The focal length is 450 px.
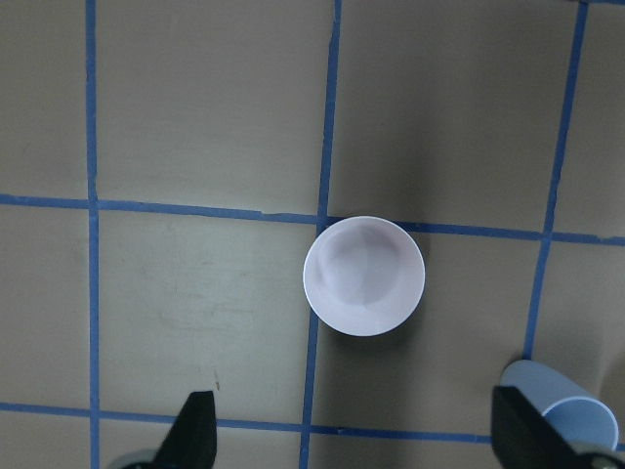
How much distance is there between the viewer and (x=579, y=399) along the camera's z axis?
0.403 metres

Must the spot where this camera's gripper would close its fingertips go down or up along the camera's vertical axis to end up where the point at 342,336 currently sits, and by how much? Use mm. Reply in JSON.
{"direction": "down", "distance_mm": 54}

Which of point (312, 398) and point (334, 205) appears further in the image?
point (312, 398)

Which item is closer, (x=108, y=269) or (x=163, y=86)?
(x=163, y=86)

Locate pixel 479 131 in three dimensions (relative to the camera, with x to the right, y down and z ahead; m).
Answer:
(0.169, -0.108, 0.466)

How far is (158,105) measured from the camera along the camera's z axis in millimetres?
460

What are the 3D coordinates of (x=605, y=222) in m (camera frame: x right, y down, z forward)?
(0.310, -0.015, 0.482)

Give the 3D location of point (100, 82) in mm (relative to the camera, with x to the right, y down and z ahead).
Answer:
(-217, -155, 456)

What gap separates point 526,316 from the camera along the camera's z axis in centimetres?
49.9

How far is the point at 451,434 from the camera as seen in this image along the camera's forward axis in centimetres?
52.2

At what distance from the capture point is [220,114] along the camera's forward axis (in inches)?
18.19

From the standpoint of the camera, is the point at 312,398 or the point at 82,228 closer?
the point at 82,228

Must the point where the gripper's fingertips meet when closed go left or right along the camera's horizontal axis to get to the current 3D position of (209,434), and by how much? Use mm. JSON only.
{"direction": "left", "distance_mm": 45}

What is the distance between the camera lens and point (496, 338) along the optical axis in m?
0.503

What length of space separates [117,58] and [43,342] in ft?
1.042

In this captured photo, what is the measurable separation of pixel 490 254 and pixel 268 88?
0.292 meters

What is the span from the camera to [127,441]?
52.1 centimetres

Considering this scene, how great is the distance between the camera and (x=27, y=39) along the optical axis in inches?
17.66

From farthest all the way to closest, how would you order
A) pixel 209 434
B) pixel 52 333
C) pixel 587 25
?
pixel 52 333 → pixel 587 25 → pixel 209 434

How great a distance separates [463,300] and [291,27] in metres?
0.336

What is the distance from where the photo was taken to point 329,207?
47.8 cm

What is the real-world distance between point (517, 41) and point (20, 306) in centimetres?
59.1

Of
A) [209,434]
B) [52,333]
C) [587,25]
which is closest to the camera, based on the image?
[209,434]

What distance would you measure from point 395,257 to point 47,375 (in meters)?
0.410

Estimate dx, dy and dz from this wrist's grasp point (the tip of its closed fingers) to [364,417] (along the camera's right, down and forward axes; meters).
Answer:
(0.044, 0.150, 0.358)

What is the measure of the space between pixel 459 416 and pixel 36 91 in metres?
0.573

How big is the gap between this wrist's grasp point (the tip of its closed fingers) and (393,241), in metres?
0.319
